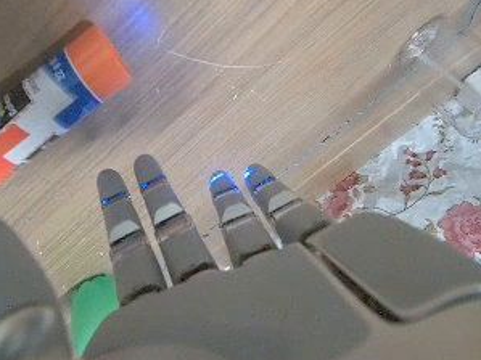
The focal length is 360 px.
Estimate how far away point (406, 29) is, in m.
0.328
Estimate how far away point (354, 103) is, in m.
0.406
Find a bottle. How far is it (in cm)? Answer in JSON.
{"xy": [480, 92], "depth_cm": 31.5}
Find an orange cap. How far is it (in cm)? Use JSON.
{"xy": [94, 55], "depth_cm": 14.9}
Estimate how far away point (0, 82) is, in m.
0.160
